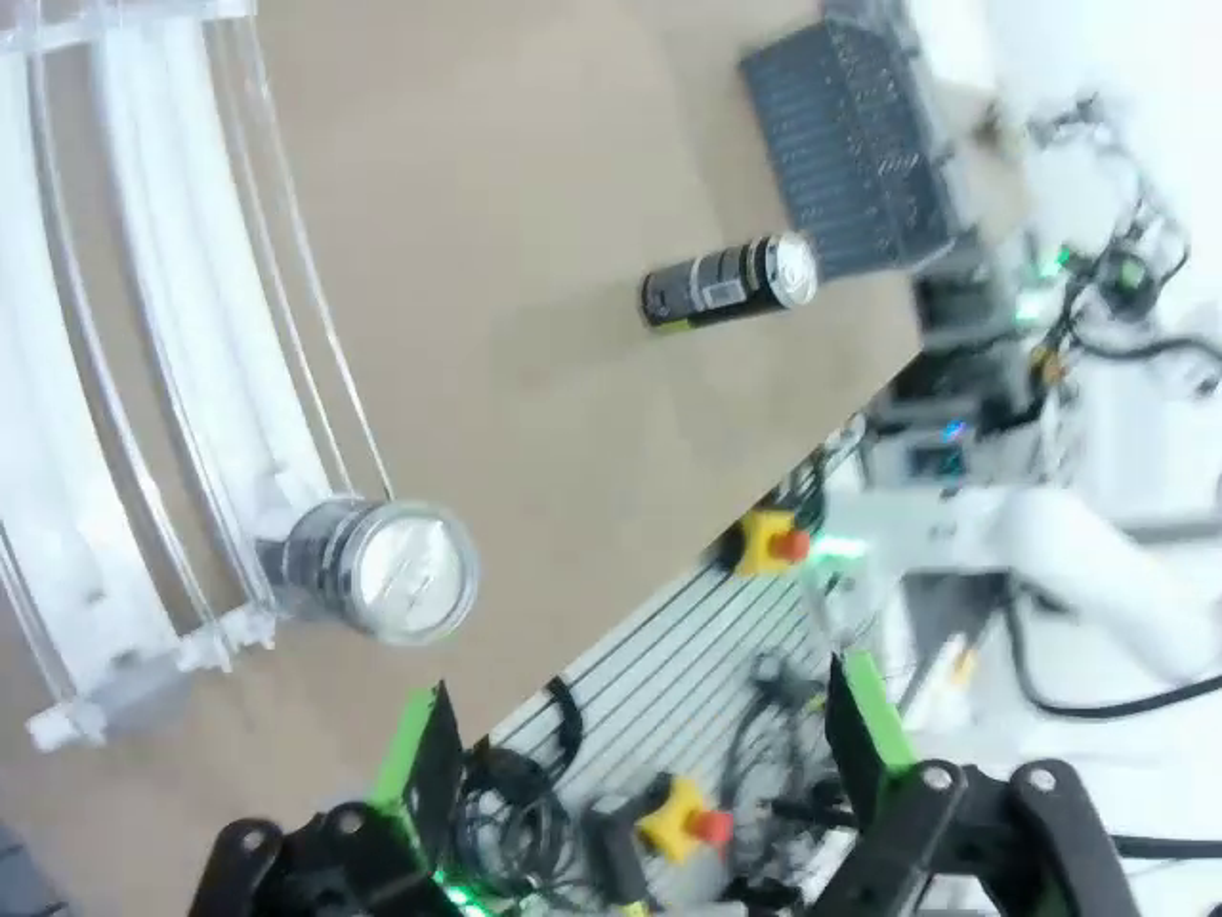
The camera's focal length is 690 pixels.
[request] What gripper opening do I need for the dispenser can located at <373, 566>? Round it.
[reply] 2 inches or so.
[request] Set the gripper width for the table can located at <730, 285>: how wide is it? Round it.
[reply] Around 2 inches across.
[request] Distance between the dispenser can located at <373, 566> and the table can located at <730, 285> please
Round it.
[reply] My estimate is 14 inches.
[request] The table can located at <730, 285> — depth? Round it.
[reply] Estimated at 20 inches.
